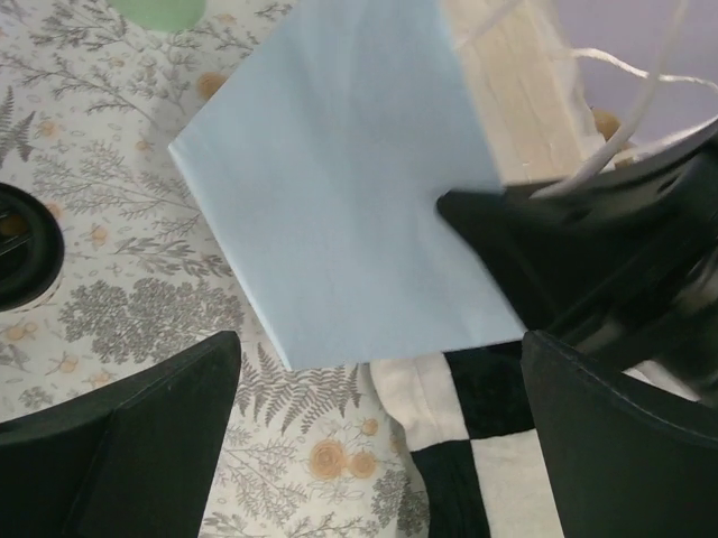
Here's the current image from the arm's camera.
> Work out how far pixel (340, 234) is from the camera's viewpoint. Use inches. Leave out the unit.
11.5
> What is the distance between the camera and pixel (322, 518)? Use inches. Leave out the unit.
19.1
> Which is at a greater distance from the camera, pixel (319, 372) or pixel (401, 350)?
pixel (319, 372)
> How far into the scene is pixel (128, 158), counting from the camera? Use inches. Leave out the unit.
19.0
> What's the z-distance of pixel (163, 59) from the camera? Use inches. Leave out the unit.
20.3
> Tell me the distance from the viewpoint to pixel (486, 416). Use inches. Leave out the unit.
18.2
